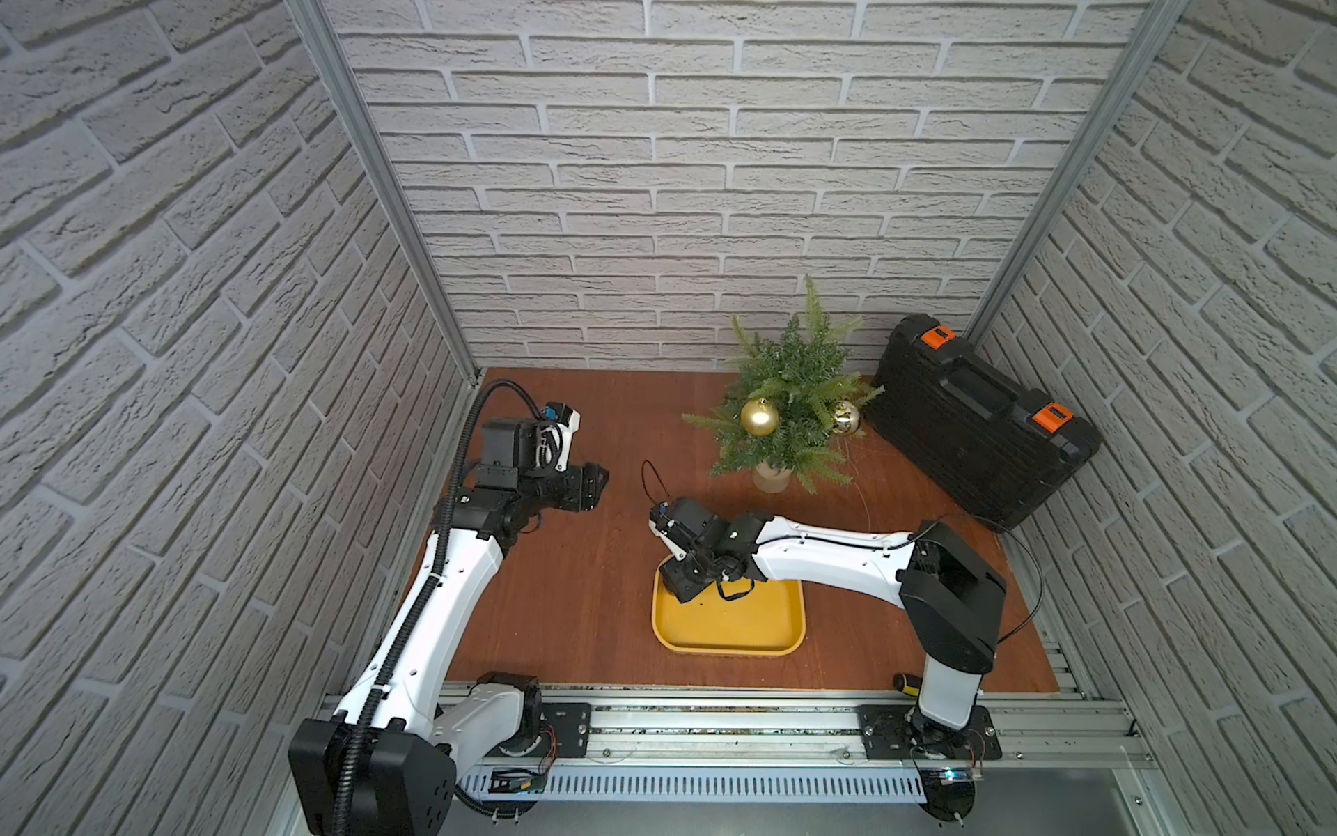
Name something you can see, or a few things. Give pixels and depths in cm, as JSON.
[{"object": "aluminium base rail", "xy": [572, 731], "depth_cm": 75.1}, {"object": "black plastic tool case", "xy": [996, 447], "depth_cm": 86.3}]
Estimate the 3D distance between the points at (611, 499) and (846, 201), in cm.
72.9
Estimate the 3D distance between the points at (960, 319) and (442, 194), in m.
1.115
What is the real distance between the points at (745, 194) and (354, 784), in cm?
96.3
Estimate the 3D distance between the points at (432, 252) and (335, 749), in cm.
89.6
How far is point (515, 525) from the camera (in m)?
0.555
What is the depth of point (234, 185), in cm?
60.0
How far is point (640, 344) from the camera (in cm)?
121.0
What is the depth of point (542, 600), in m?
0.882
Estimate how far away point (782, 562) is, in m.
0.591
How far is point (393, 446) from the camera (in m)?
0.948
